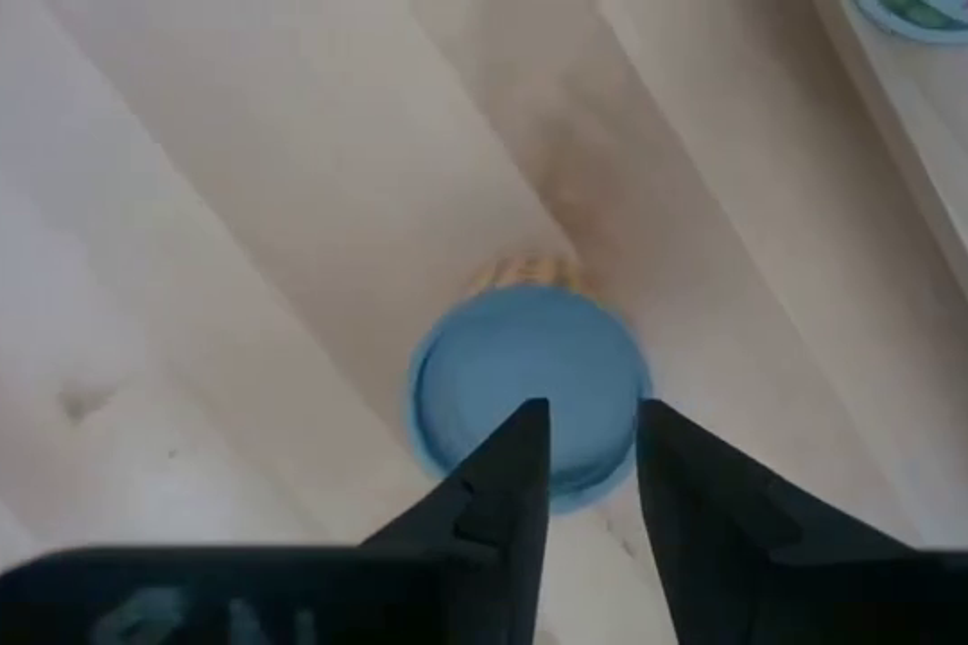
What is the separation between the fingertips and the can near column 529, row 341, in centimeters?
The can near column 529, row 341 lies roughly 4.8 centimeters from the fingertips.
